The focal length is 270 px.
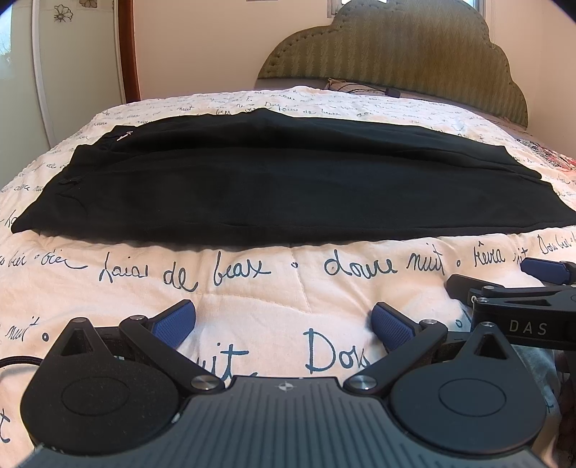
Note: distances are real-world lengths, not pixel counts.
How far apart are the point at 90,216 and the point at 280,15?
155.4cm

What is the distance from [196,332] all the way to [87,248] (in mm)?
129

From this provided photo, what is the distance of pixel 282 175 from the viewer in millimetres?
247

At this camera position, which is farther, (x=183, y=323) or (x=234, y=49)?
(x=234, y=49)

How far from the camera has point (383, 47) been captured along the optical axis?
3.939ft

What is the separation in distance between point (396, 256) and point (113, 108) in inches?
31.27

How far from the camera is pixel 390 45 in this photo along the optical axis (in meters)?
1.186

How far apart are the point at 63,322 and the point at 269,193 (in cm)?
18.8

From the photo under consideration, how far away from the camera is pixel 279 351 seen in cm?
13.1

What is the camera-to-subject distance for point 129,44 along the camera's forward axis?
3.507ft

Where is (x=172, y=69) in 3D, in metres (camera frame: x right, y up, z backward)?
(-0.676, 1.033, -1.278)

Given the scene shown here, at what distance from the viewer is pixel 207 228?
192mm

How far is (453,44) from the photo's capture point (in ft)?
3.704

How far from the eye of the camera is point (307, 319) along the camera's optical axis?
146mm

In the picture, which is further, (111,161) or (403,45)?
(403,45)

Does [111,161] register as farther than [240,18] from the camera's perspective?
No

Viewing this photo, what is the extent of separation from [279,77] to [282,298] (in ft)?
5.048

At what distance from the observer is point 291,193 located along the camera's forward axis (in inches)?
8.92

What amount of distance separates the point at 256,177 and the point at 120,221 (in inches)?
5.06

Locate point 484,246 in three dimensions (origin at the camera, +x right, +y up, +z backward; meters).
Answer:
(0.171, -0.004, -0.186)

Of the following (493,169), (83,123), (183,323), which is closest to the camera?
(183,323)

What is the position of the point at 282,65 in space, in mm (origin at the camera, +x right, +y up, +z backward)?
(-20, 995, -1295)

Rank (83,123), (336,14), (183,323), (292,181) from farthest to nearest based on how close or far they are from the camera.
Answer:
(336,14) → (83,123) → (292,181) → (183,323)
